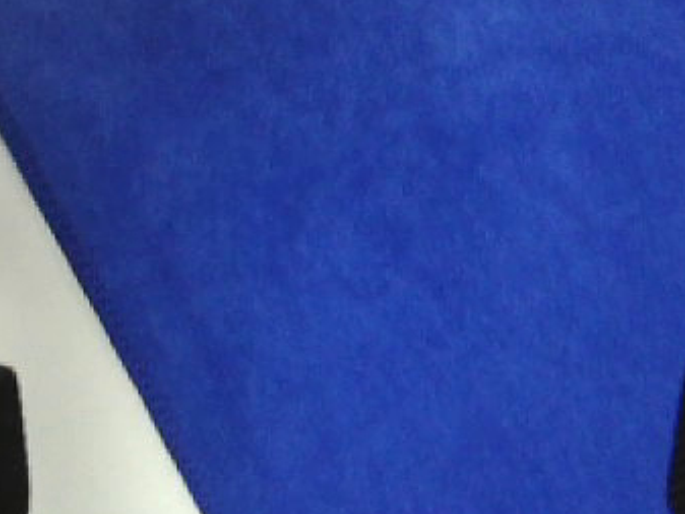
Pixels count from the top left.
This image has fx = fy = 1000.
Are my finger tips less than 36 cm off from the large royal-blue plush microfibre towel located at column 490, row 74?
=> Yes
